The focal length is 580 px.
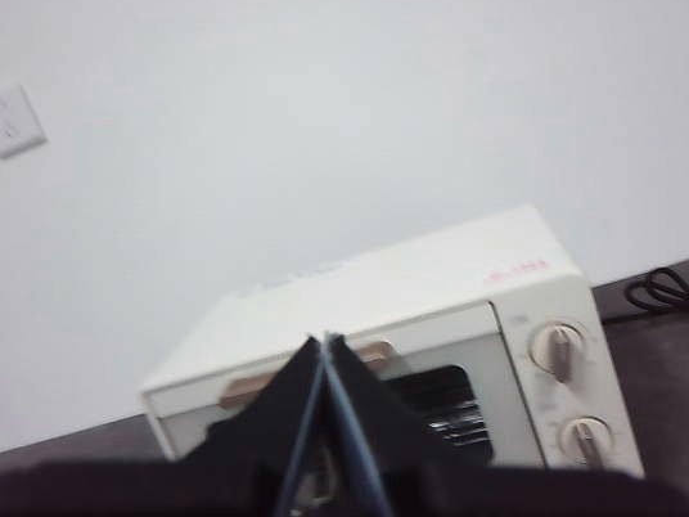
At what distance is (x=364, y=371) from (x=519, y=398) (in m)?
0.35

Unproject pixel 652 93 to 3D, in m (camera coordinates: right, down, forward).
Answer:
(0.402, -0.216, 0.765)

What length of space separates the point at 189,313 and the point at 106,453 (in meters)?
0.23

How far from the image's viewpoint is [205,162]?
841mm

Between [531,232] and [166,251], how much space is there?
574 mm

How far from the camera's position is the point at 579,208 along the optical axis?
2.682ft

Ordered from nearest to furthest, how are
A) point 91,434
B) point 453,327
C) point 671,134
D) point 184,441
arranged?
1. point 453,327
2. point 184,441
3. point 671,134
4. point 91,434

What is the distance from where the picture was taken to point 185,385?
0.47 metres

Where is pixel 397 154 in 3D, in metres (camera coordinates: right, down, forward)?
(0.075, -0.146, 0.815)

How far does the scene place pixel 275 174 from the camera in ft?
2.74

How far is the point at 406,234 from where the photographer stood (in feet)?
2.78

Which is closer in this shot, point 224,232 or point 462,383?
point 462,383

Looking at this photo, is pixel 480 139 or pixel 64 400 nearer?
pixel 480 139

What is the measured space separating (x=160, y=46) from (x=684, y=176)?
2.430ft

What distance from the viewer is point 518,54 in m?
0.77

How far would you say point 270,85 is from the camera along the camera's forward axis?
0.80m

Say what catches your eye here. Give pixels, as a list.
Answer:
- black cable (680, 292)

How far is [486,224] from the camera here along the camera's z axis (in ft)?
1.90
